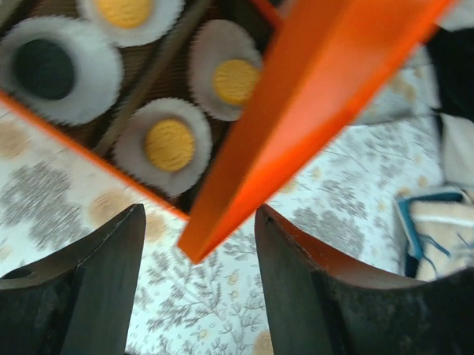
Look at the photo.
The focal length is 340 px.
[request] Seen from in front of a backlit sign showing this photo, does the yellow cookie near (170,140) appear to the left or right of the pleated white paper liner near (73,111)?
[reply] right
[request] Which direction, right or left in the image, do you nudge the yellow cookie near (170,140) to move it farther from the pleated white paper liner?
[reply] right
